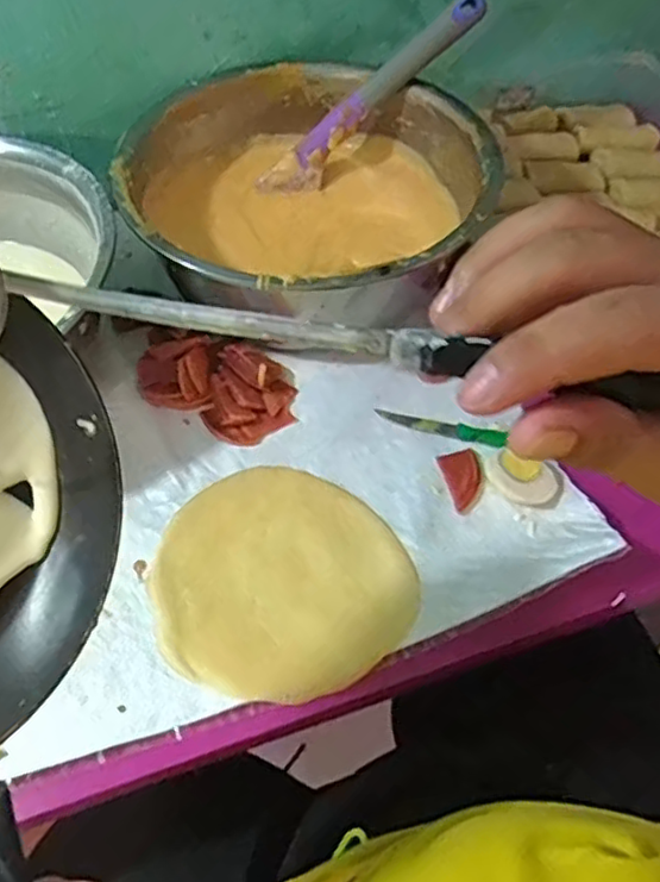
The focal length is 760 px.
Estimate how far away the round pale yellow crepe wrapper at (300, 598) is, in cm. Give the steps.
Edge pixels: (147, 586), (421, 586)
True size ≈ 18.6 cm
Apparent size = 421 - 147 = 274 px
Distance = focal length × true size / apparent size = 760 × 18.6 / 274 = 51.6 cm
